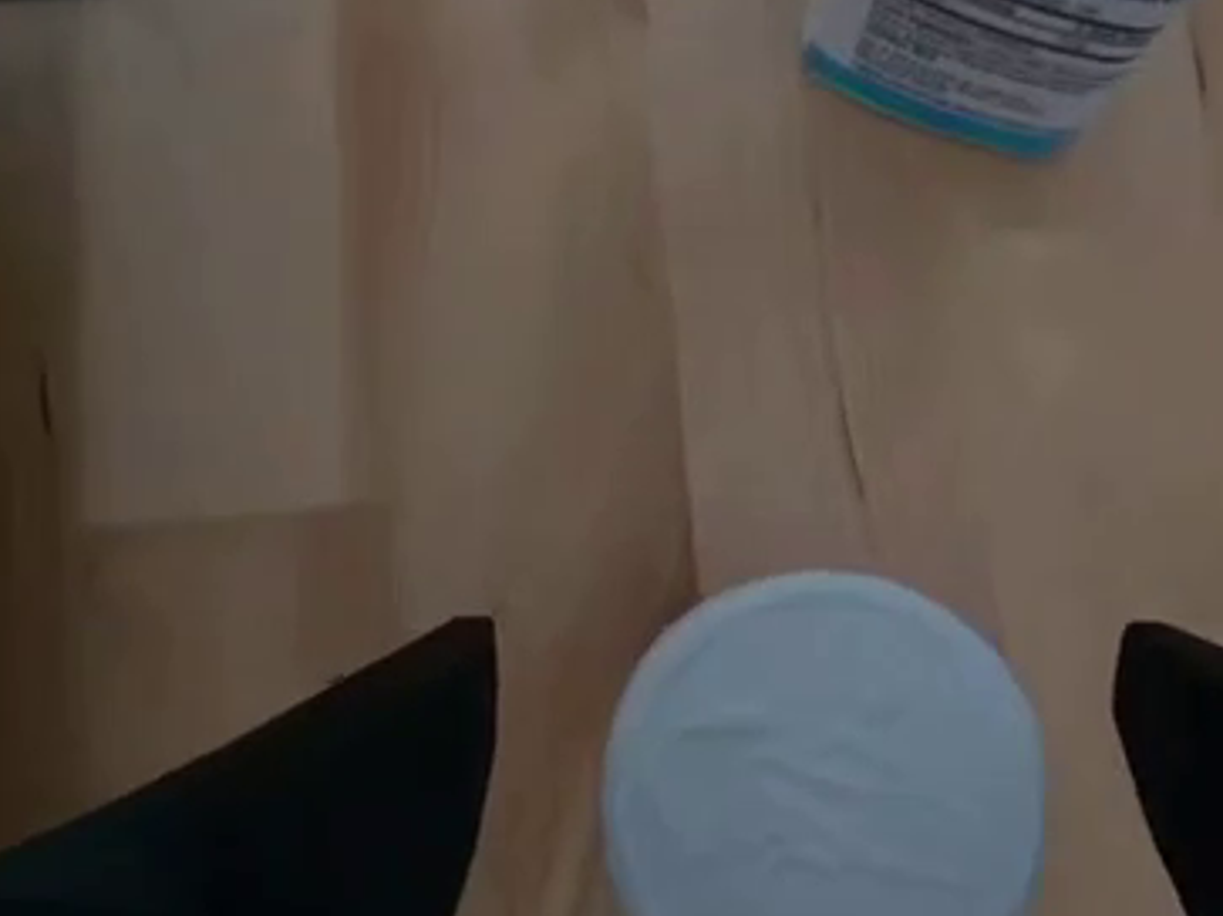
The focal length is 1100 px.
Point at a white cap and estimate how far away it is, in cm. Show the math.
Location: (820, 769)
Opposite edges: (601, 804), (1042, 804)
Size in pixels = 1042 - 601 = 441 px
Real size ≈ 3.6 cm
Depth = focal length × real size / size in pixels = 1100 × 3.6 / 441 = 9.0 cm
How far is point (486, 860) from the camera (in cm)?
15.9
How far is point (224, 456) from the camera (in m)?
0.165
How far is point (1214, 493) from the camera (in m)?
0.173
